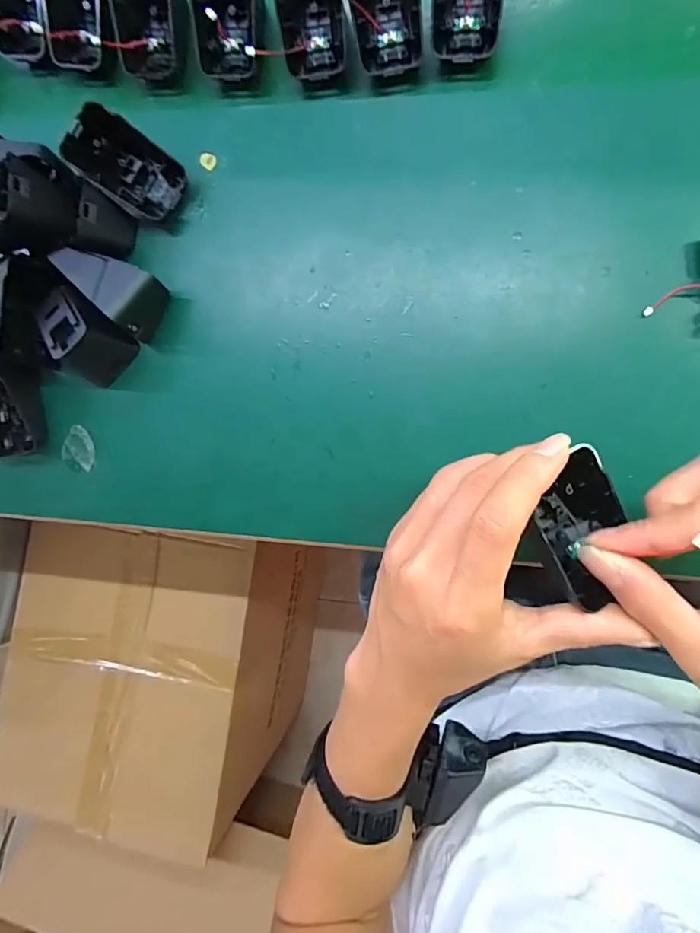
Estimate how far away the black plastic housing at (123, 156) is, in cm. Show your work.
Opposite edges: (74, 124), (179, 209)
Actual size ≈ 9.0 cm
Apparent size = √((179 − 74)² + (209 − 124)²) = 135 px
Focal length ≈ 460 px
Distance from the camera = focal length × actual size / apparent size = 460 × 9.0 / 135 = 30.7 cm
